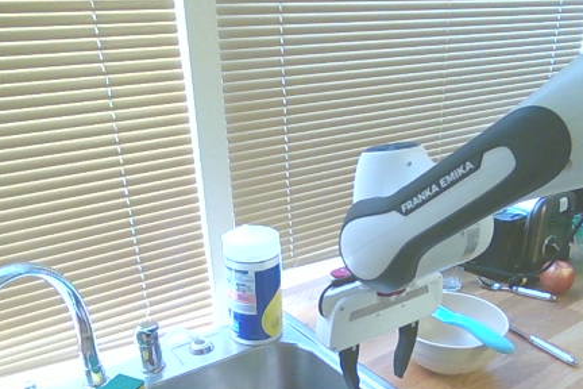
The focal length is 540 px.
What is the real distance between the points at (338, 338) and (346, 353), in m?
0.050
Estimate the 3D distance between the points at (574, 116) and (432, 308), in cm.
41.0
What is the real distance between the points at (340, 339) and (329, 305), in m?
0.051
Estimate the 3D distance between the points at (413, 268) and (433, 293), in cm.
24.8
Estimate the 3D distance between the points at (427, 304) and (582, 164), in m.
0.381
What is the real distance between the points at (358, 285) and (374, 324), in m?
0.061
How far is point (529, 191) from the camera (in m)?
0.422
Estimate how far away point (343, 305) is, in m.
0.676
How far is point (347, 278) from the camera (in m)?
0.684
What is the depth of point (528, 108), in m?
0.413
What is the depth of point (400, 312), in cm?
73.5
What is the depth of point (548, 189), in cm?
42.2
